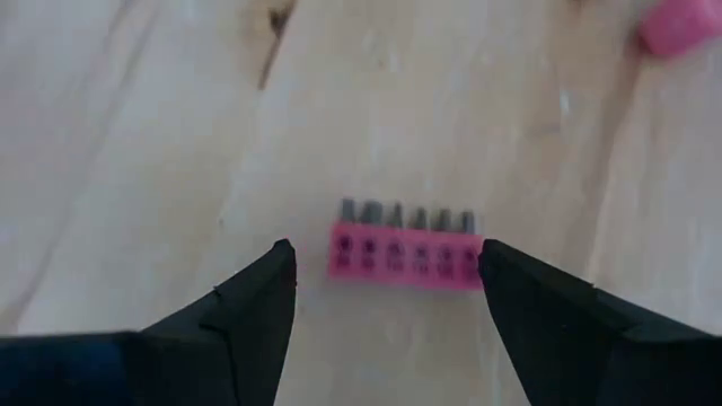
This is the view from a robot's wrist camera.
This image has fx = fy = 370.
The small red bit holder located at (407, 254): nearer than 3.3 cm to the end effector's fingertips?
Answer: yes
